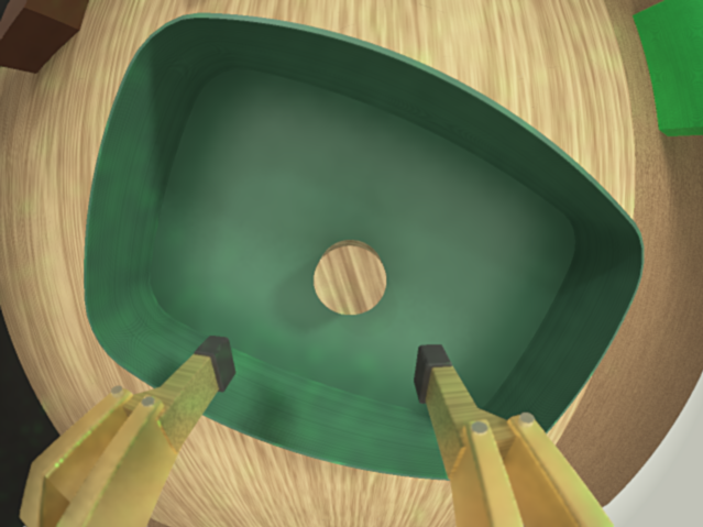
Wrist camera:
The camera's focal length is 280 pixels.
[INFO] depth reading for the bin @ column 314, row 171 (meters): 0.161
[INFO] Euclidean distance the surface at column 301, row 101 to the bin @ column 314, row 171 (meters): 0.046
[INFO] the surface at column 109, row 75 distance from viewpoint (meters): 0.138
[INFO] distant one of the surface at column 464, row 11, the surface at column 54, row 293: surface at column 54, row 293
[INFO] Distance (the cylinder @ column 350, row 277, the surface at column 109, row 75) (meters): 0.283
[INFO] depth reading for the cylinder @ column 350, row 277 (meters): 0.155
